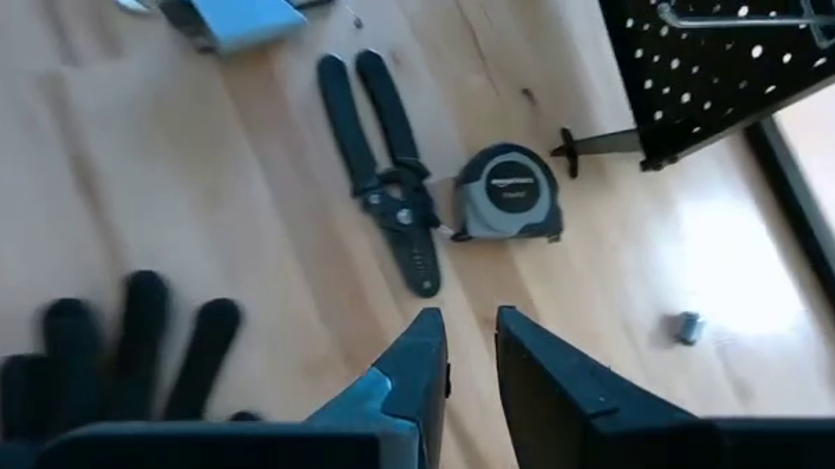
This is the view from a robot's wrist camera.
To grasp the pliers near <405, 219>, the jaws have to slide left.
Looking down the gripper's axis, the fingertips are behind the pliers near <405, 219> by seventeen centimetres.
